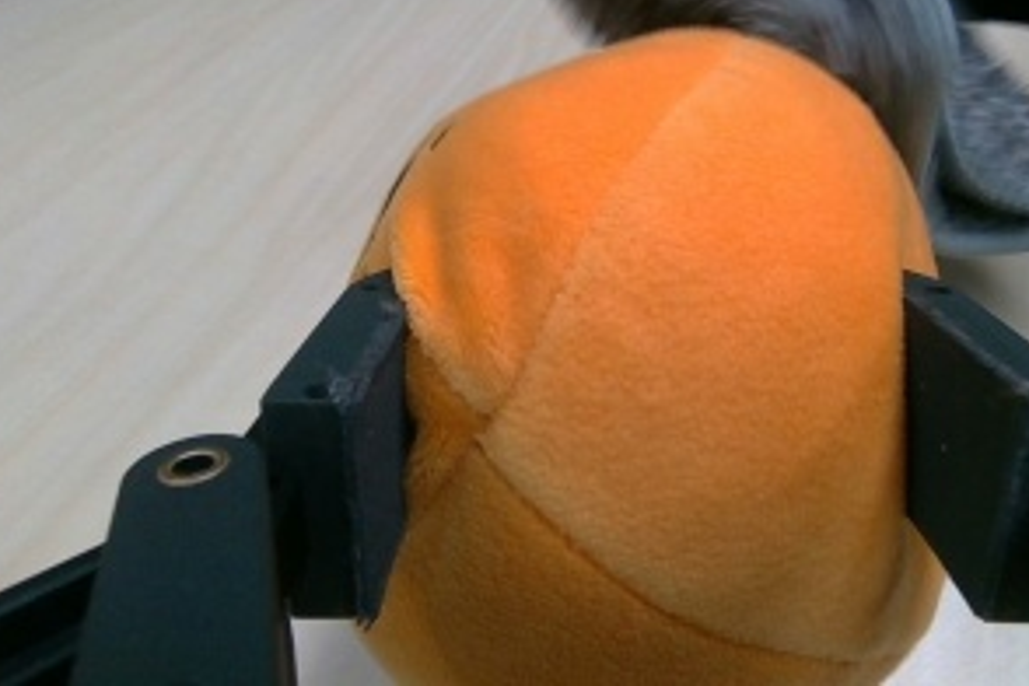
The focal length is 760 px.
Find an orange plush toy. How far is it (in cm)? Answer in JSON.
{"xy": [652, 236], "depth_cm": 7.4}
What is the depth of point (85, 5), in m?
0.44
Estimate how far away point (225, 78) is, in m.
0.37
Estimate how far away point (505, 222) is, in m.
0.08
